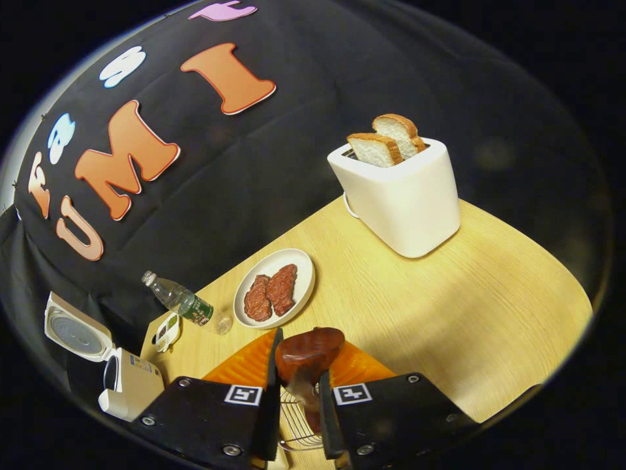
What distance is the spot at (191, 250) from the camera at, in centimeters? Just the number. 62.0
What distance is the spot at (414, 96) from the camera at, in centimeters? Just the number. 48.0
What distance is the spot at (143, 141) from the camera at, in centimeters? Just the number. 38.4
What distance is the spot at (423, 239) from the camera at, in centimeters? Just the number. 25.0
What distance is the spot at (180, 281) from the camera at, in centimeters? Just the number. 67.5
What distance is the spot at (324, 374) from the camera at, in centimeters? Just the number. 8.4
